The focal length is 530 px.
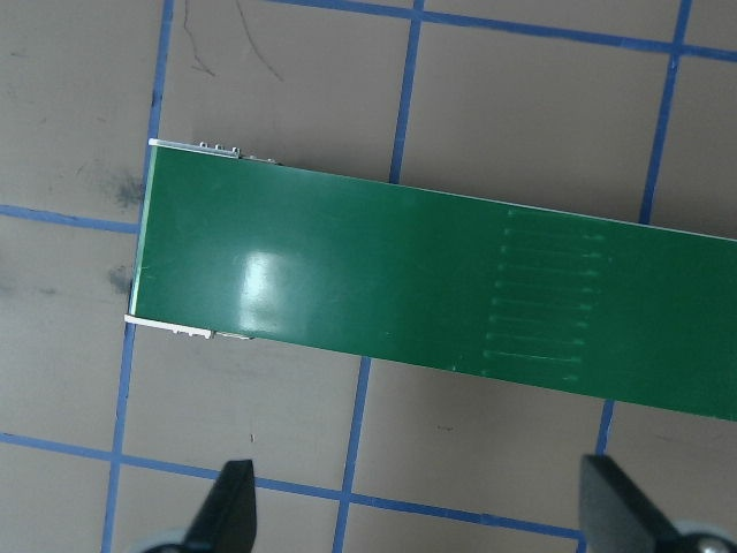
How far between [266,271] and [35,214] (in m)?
0.270

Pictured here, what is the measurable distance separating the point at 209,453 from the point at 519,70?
0.490 m

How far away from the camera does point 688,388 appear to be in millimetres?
449

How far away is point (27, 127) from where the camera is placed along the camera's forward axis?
1.757 feet

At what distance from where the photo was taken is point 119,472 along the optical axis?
1.815ft

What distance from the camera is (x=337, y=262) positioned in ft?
1.510

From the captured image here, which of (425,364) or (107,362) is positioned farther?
(107,362)

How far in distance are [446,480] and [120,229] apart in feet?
1.361

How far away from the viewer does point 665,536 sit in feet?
0.357

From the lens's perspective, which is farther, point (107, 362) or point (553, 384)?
point (107, 362)

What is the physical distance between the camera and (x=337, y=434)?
1.767 ft

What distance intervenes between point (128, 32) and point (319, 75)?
7.69 inches

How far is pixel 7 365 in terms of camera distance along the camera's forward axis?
55.2cm

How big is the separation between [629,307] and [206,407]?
41.2cm

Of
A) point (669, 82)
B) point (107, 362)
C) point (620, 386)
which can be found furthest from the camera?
point (107, 362)

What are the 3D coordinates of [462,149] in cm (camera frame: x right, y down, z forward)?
(8.4, -12.0, 51.6)

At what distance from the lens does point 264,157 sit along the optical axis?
52.6cm

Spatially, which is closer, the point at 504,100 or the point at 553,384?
the point at 553,384

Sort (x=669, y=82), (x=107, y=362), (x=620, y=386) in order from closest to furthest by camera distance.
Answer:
(x=620, y=386)
(x=669, y=82)
(x=107, y=362)

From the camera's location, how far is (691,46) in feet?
1.637

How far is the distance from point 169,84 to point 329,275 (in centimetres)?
25.8

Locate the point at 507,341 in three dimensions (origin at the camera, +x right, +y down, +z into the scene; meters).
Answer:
(0.113, 0.058, 0.454)

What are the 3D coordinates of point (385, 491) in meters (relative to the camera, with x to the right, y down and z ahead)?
(0.010, 0.221, 0.540)
